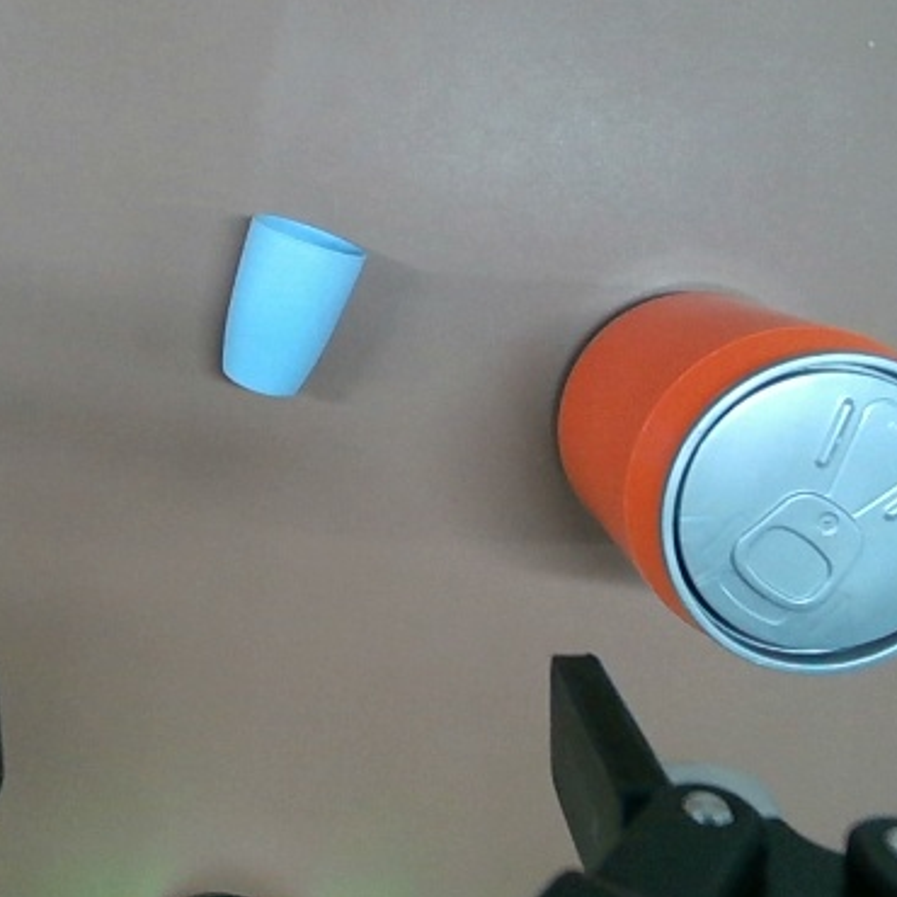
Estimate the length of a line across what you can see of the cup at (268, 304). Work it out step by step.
Real size: about 7.2 cm
Opposite edges: (232, 291), (336, 329)
Apparent size = sqrt((336 - 232)^2 + (329 - 291)^2) = 111 px
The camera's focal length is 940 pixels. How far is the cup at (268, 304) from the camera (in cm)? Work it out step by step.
Depth = focal length * real size / apparent size = 940 * 7.2 / 111 = 61.0 cm
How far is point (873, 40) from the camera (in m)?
0.616
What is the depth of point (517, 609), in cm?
68.0
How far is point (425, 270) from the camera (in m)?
0.648
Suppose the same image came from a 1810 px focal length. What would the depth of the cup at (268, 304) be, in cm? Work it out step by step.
Depth = focal length * real size / apparent size = 1810 * 7.2 / 111 = 117.4 cm
